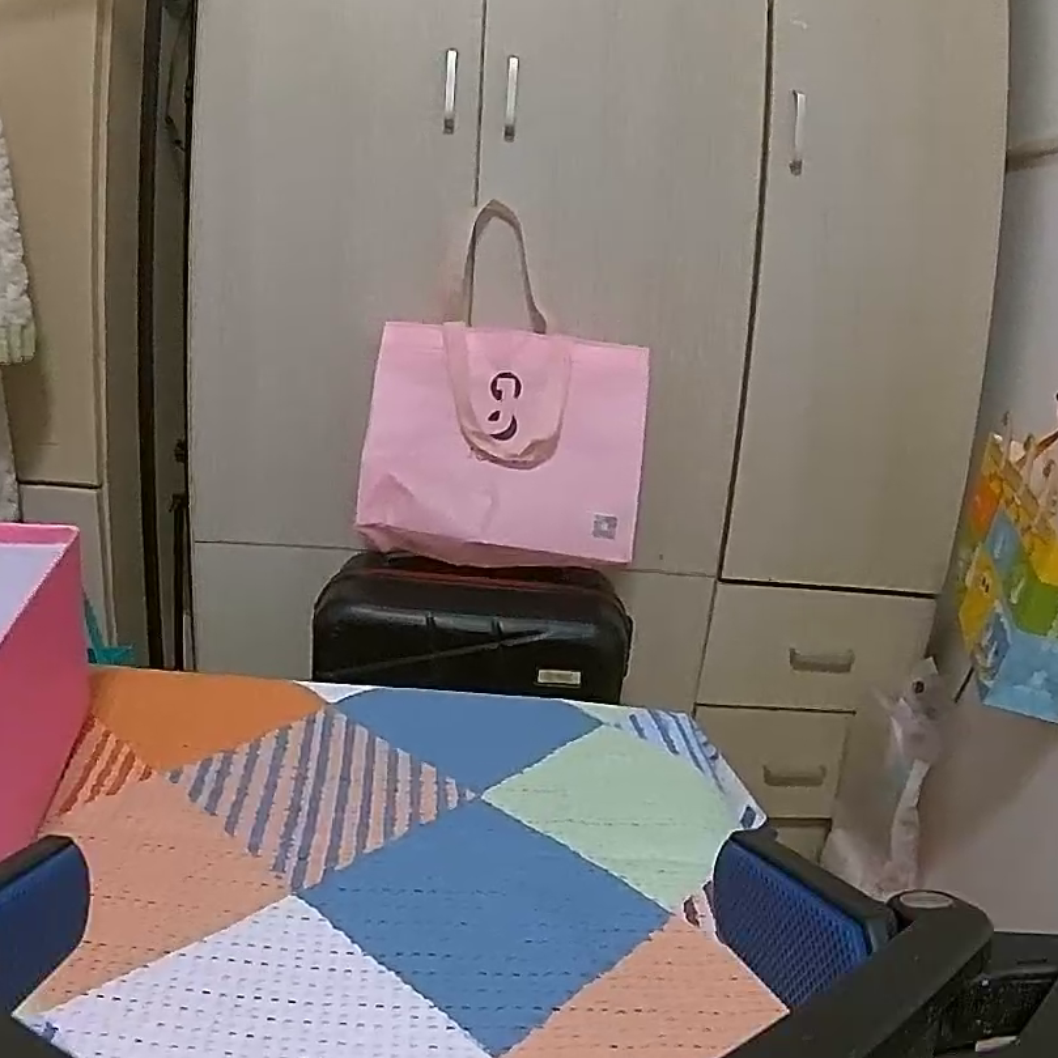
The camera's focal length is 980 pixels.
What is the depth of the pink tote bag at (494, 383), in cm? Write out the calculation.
Actual span ≈ 31.0 cm
Endpoints: (375, 372), (646, 399)
Apparent span = √((646 − 375)² + (399 − 372)²) = 272 px
Distance from the camera = focal length × actual span / apparent span = 980 × 31.0 / 272 = 111.7 cm
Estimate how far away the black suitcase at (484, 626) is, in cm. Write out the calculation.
Actual span ≈ 35.4 cm
Endpoints: (313, 614), (631, 637)
Apparent span = √((631 − 313)² + (637 − 614)²) = 319 px
Distance from the camera = focal length × actual span / apparent span = 980 × 35.4 / 319 = 108.8 cm
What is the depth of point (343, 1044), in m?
0.33
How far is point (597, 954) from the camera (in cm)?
38.4
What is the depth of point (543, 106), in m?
1.03
